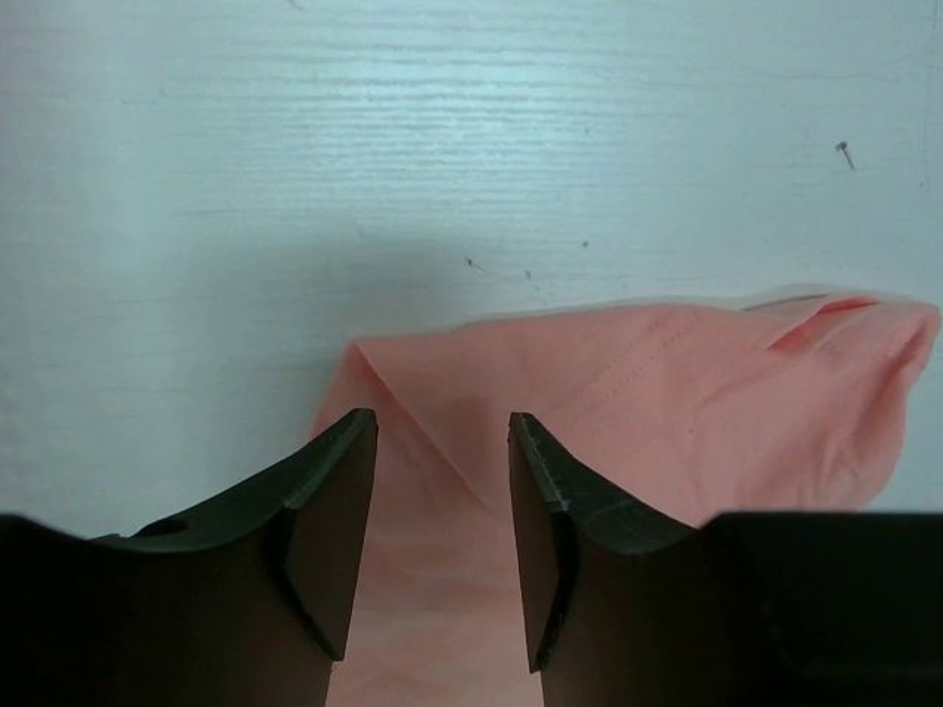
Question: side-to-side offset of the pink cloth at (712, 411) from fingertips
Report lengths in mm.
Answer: Right 90 millimeters

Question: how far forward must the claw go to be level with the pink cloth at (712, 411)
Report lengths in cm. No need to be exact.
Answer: 3 centimeters

